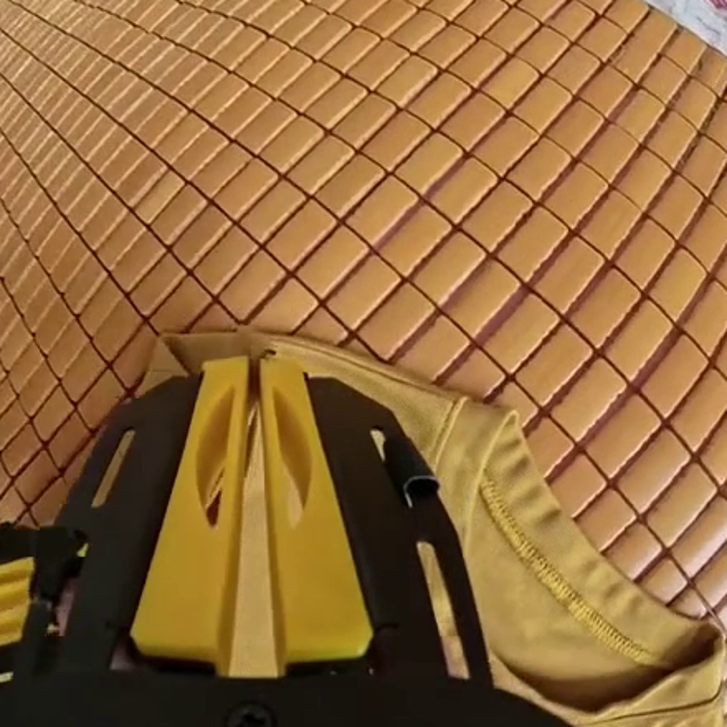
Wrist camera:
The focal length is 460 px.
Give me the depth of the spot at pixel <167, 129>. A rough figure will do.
~11 in

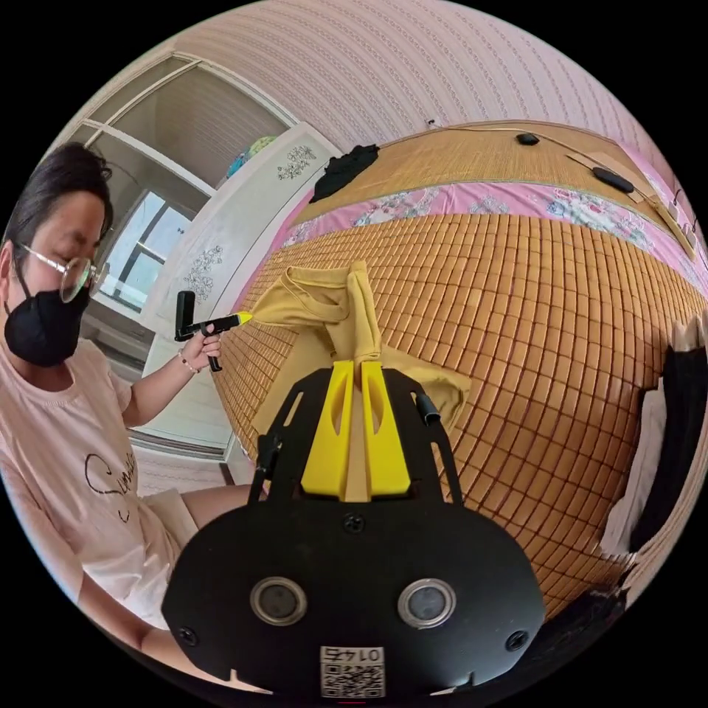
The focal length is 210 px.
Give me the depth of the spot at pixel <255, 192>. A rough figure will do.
~42 in

